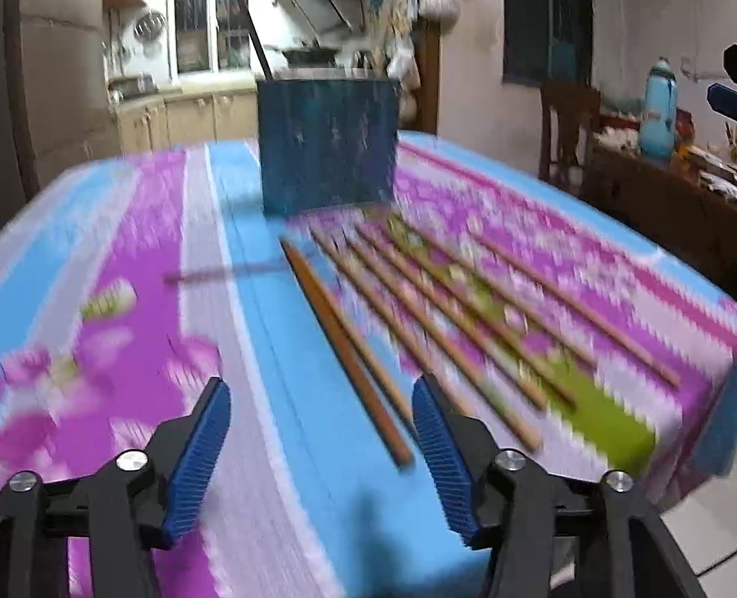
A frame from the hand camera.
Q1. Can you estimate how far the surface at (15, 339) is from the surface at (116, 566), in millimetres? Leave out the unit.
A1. 247

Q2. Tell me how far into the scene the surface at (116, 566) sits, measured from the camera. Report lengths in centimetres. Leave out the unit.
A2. 4.2

